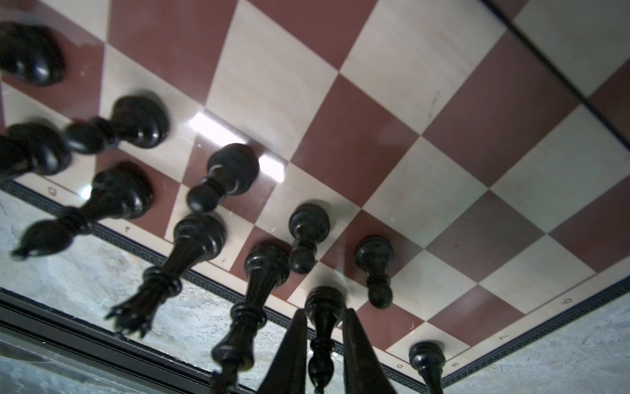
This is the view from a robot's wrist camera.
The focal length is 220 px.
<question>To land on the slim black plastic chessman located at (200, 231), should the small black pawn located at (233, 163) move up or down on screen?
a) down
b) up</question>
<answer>a</answer>
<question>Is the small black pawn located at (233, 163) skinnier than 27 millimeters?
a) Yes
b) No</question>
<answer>a</answer>
